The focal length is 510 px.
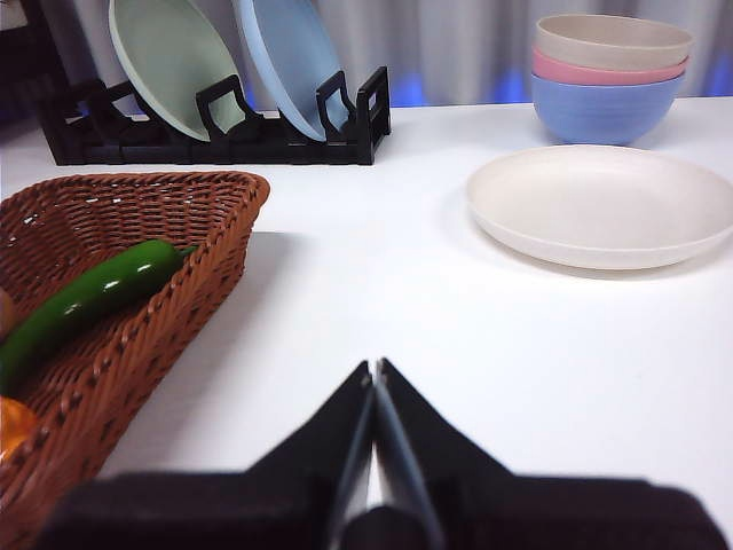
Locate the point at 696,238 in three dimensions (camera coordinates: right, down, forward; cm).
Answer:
(22.8, -2.5, 36.8)

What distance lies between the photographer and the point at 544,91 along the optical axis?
20.85 inches

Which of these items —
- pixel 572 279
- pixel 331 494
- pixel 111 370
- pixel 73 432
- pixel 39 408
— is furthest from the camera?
pixel 572 279

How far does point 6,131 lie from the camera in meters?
0.824

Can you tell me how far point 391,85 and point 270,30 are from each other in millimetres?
260

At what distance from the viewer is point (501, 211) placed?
0.438 meters

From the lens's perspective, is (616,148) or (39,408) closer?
(39,408)

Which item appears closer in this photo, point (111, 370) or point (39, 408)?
point (111, 370)

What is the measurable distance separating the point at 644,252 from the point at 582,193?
140 millimetres

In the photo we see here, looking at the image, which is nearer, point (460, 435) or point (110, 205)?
point (460, 435)

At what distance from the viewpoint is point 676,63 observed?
18.87 inches

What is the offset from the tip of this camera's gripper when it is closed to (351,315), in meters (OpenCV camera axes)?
(-0.016, 0.002, 0.209)

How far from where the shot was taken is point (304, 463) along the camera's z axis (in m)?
0.081

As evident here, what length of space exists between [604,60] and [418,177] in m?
0.199

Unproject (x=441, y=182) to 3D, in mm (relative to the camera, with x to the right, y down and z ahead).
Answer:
(66, -92, 520)

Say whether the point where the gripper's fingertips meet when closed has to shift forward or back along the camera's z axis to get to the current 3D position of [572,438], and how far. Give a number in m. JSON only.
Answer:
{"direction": "forward", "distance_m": 0.113}

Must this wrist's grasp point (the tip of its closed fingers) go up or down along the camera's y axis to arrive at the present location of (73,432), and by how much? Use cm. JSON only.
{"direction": "down", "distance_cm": 3.5}

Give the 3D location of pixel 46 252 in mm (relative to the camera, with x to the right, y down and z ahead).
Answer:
(-247, -16, 390)

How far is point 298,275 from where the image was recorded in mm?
391

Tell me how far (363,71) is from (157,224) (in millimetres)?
460

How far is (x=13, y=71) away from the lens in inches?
29.11

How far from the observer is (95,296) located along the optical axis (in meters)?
0.314

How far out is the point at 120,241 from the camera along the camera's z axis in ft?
1.355

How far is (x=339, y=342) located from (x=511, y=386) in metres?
0.106

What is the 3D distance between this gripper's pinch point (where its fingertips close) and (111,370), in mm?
143

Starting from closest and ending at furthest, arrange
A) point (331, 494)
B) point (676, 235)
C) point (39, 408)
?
point (331, 494)
point (39, 408)
point (676, 235)

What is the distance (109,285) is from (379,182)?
0.956ft
